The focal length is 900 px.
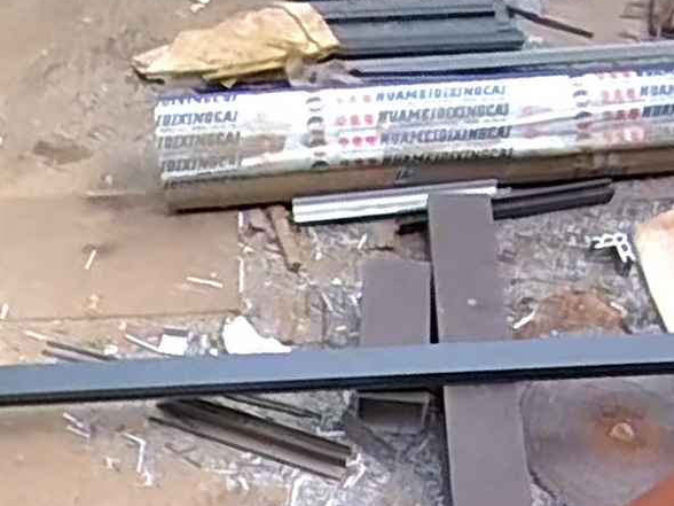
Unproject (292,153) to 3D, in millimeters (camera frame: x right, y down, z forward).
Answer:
(-56, -127, 1184)

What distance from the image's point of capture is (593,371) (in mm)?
966

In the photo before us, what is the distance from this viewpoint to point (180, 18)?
5.012ft

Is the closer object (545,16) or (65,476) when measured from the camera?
(65,476)

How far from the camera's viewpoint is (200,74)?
139.7 centimetres

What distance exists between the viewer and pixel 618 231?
1245 millimetres

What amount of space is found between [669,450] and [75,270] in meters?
0.768

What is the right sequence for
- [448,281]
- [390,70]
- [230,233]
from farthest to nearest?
1. [390,70]
2. [230,233]
3. [448,281]

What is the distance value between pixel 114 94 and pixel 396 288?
606mm

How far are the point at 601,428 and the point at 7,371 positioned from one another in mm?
673

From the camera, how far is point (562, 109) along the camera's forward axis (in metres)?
1.225

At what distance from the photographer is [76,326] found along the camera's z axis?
1.122m

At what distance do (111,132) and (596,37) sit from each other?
2.624ft

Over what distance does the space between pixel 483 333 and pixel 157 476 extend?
1.322ft

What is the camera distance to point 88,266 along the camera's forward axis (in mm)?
1175

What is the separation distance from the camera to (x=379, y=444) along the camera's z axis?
101.7 centimetres

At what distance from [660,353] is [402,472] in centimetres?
31.4

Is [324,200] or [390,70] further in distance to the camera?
[390,70]

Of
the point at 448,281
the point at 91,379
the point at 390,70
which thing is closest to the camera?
the point at 91,379

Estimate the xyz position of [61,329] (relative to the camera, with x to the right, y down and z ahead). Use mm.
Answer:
(-337, 96, 1118)

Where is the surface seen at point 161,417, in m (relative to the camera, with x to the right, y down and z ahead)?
(-0.202, 0.189, 1.036)

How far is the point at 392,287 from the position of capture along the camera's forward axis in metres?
1.044

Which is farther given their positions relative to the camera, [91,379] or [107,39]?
[107,39]
